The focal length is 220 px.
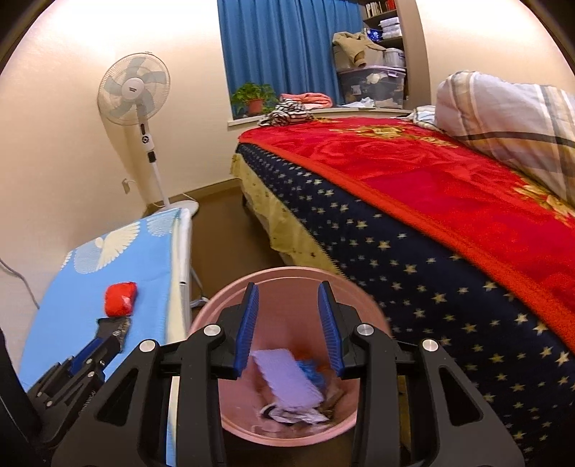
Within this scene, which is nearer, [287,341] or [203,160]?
[287,341]

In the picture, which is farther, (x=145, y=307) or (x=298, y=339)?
(x=298, y=339)

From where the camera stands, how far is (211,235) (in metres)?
1.151

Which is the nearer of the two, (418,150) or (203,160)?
(418,150)

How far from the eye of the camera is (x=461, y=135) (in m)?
0.452

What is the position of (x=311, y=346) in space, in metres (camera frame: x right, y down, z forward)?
(0.049, 0.221, 0.402)

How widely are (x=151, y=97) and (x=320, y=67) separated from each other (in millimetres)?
1834

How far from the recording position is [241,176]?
104.2 cm

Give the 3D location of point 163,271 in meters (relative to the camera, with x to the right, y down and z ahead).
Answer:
(-0.221, 0.064, 0.347)

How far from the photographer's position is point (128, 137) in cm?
113.0

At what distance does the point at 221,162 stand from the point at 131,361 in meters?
1.627

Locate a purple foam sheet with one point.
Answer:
[288,381]

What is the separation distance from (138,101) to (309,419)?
149.0 cm

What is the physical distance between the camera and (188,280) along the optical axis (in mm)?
348

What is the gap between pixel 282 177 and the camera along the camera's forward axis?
1.466 feet

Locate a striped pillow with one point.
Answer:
(503, 119)

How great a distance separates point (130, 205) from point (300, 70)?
2034 millimetres

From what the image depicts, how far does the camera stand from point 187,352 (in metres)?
0.062

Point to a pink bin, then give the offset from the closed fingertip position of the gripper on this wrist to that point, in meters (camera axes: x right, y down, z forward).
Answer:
[288,287], offset (0.000, 0.046, 0.215)

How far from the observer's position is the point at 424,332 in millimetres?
170
